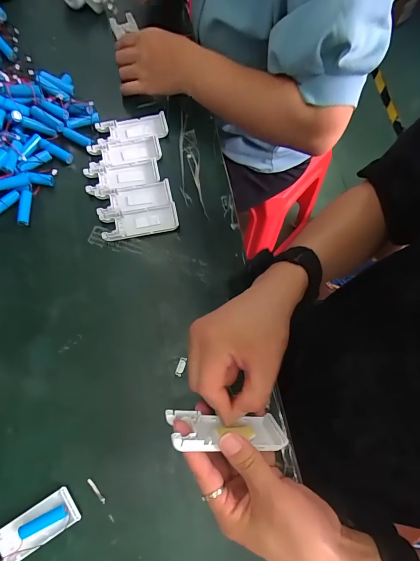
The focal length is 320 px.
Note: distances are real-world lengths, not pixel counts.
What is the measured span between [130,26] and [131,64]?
14.1 cm

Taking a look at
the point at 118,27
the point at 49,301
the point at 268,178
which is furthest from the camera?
the point at 268,178

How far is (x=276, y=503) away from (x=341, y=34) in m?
0.472

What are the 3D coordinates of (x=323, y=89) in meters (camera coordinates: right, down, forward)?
(0.139, -0.230, 0.453)

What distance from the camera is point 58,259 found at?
444 mm

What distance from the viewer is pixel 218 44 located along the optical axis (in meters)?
0.546

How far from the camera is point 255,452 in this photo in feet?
0.787

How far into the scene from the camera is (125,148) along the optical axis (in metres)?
0.516

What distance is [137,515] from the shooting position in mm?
322

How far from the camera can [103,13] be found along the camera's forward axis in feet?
2.068

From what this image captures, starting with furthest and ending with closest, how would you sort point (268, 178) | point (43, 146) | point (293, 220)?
1. point (293, 220)
2. point (268, 178)
3. point (43, 146)

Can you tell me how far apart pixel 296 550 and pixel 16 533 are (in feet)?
0.975

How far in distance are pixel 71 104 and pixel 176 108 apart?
0.515 ft

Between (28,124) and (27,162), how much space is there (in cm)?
6.3

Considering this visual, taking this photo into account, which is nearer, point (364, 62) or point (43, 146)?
point (364, 62)

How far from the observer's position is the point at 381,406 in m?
0.335

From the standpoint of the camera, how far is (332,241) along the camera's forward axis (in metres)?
0.374

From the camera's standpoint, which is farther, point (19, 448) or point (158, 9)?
point (158, 9)

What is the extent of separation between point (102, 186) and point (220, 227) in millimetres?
178

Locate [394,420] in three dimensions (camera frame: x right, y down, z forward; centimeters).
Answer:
(18.5, 14.3, 31.7)

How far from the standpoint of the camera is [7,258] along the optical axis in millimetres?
445

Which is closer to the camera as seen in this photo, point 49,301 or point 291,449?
point 291,449

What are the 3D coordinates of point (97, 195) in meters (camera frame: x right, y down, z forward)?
(-0.160, -0.114, 0.475)
